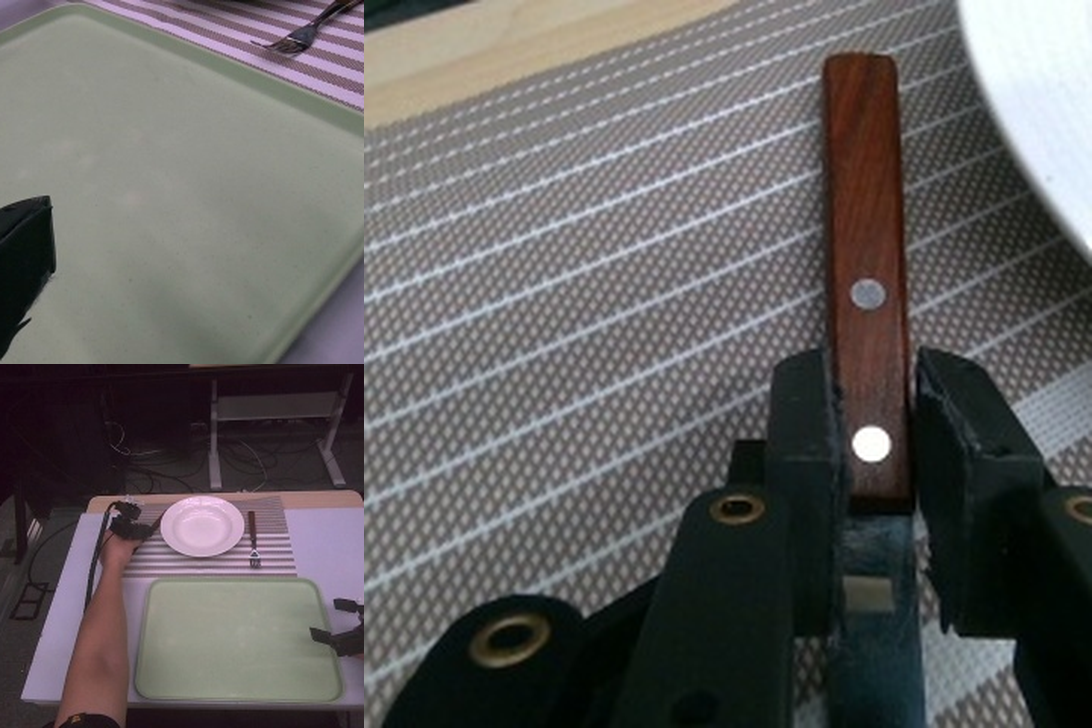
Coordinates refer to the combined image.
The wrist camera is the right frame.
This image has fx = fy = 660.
* **depth reading for the striped placemat at x=508, y=304:** 129 mm
* **nearer the camera, the surface at x=784, y=226 or the brown wooden handle at x=863, y=195:** The brown wooden handle at x=863, y=195
* **the surface at x=578, y=177 depth:** 142 mm
* **farther target (the surface at x=478, y=195, the surface at x=977, y=453):** The surface at x=478, y=195
* **distance from the brown wooden handle at x=863, y=195 to the surface at x=938, y=359:** 31 mm
* **camera-to-surface at x=414, y=320 distance:** 129 mm
* **depth of the surface at x=938, y=359:** 91 mm
